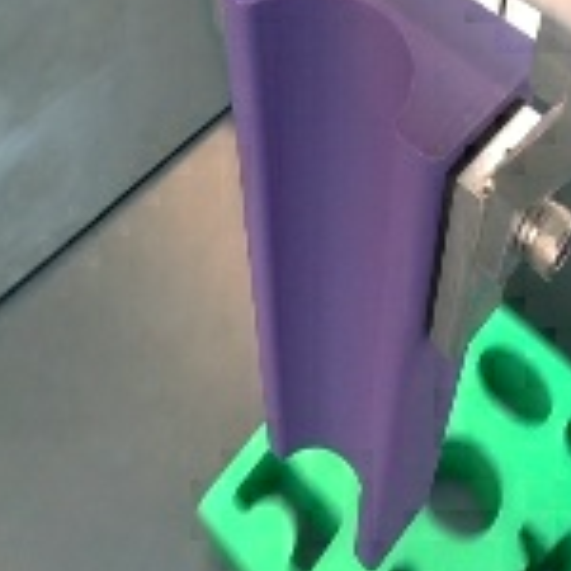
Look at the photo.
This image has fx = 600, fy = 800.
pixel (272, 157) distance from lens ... 14.7 cm
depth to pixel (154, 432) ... 45.3 cm
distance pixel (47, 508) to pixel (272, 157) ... 35.7 cm
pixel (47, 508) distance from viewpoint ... 42.9 cm
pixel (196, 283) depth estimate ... 51.8 cm
